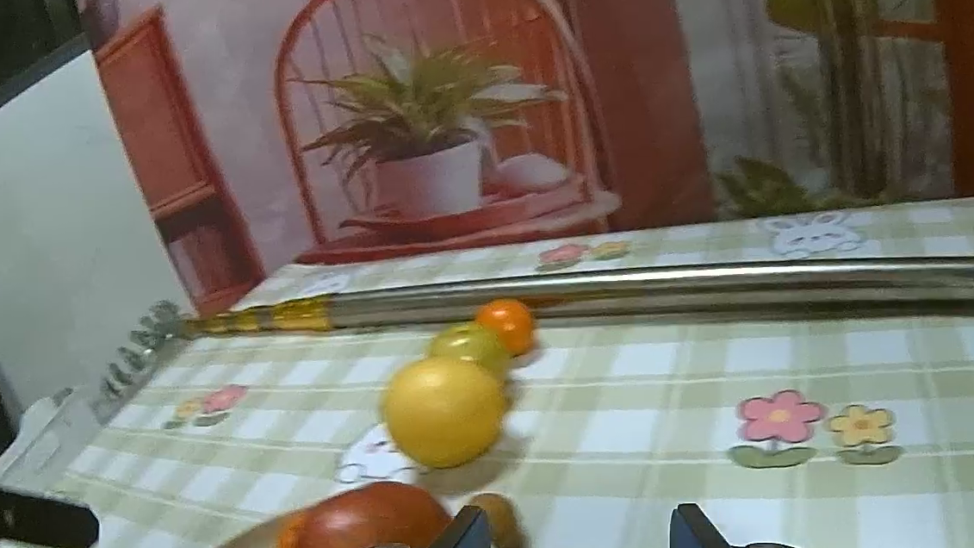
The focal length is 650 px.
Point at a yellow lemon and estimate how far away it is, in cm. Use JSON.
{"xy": [443, 405], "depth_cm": 30.5}
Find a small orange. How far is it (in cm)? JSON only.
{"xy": [505, 315], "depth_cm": 39.8}
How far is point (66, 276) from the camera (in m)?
1.135
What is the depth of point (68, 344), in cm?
118.1
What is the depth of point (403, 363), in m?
0.439
